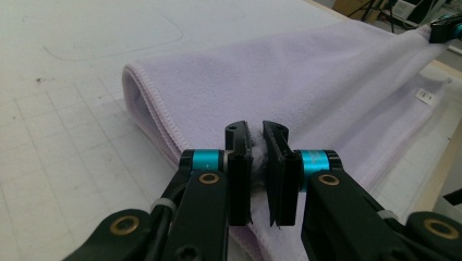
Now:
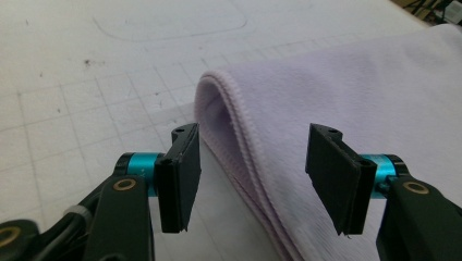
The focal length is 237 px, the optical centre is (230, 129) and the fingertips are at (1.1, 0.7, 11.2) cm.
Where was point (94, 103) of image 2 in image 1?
[45, 110]
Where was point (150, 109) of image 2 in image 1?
[94, 109]
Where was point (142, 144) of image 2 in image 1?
[86, 134]
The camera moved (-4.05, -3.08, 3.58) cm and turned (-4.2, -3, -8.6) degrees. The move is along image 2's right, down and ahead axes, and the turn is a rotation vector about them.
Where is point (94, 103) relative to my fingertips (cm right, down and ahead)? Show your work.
Match in image 1: (45, 110)
Lens distortion: small
With the camera's turn undone = (45, 110) rotated by (4.2, 3, 8.6) degrees = (68, 68)
Parallax in y = 68 - 103 = -35 px
Pixels from centre = 68 - 129 = -61 px
Depth = (focal length * move down - pixels from centre * move ahead) / parallax = (237 * (-3.08) - (-61) * 3.58) / (-35) = (-729.96 - (-218.38)) / (-35) = -511.58 / (-35) = 14.6 cm
Right of the camera = (x - centre x) * depth / focal length = (94 - 230) * 14.6 / 237 = -8.4 cm
Down from the camera = (y - centre y) * depth / focal length = (103 - 129) * 14.6 / 237 = -1.6 cm
From the fingertips = (right, down, depth) - fingertips = (-8.4, -1.6, 14.6) - (1.1, 0.7, 11.2) = (-9.5, -2.3, 3.4) cm
Is that point where the fingertips would close? no
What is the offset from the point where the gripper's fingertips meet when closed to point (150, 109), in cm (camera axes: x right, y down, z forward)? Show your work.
Match in image 1: (94, 109)
Lens distortion: small
With the camera's turn undone = (94, 109) rotated by (4.2, 3, 8.6) degrees = (114, 73)
Parallax in x = 114 - 150 = -36 px
Pixels from centre = 114 - 230 = -116 px
Depth = (focal length * move right - pixels from centre * move ahead) / parallax = (237 * (-4.05) - (-116) * 3.58) / (-36) = (-959.85 - (-415.28)) / (-36) = -544.57 / (-36) = 15.1 cm
Right of the camera = (x - centre x) * depth / focal length = (150 - 230) * 15.1 / 237 = -5.1 cm
Down from the camera = (y - centre y) * depth / focal length = (109 - 129) * 15.1 / 237 = -1.3 cm
From the fingertips = (right, down, depth) - fingertips = (-5.1, -1.3, 15.1) - (1.1, 0.7, 11.2) = (-6.2, -2.0, 3.9) cm
Is that point where the fingertips would close? no
